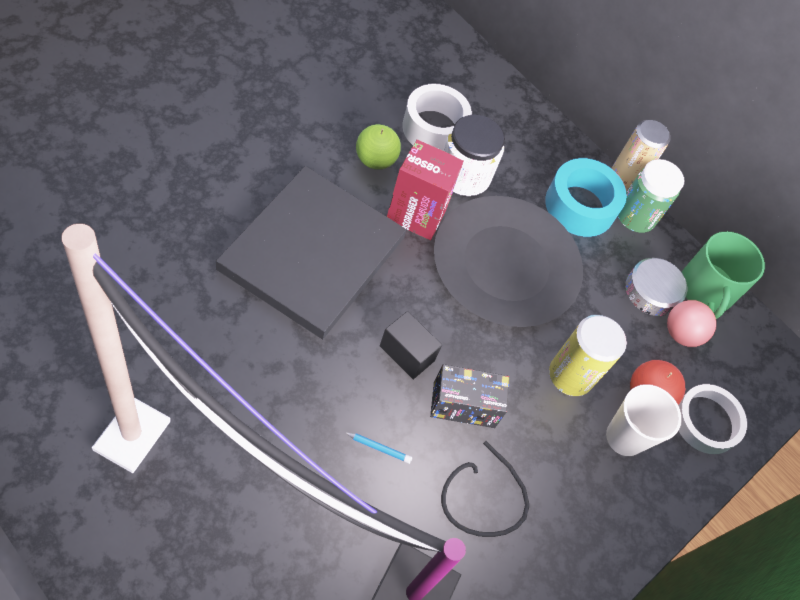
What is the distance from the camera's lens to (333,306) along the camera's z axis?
1183 mm

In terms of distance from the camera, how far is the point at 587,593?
107.6 cm

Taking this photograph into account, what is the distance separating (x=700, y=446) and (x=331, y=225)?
0.594 meters

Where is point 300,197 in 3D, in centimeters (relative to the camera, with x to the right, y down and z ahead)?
(-14.4, -14.8, 126.1)

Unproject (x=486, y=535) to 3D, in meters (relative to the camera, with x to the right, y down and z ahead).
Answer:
(0.107, 0.292, 1.084)

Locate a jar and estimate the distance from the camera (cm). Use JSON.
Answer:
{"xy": [475, 152], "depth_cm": 126.1}

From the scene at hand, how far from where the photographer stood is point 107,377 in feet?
2.942

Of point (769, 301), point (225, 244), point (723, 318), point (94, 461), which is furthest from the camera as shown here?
point (769, 301)

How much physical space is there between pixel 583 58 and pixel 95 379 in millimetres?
1063

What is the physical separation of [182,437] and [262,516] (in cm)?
14.1

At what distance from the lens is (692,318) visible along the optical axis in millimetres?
1227

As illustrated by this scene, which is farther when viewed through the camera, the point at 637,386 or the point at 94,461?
the point at 637,386

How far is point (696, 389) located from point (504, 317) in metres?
0.284

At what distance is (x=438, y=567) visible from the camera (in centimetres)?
87.7

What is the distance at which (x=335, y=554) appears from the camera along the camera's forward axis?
1.047 metres

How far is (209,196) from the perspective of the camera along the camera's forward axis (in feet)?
4.152

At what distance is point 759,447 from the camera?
121.6cm

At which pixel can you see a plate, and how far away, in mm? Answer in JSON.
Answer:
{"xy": [508, 261], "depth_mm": 1293}
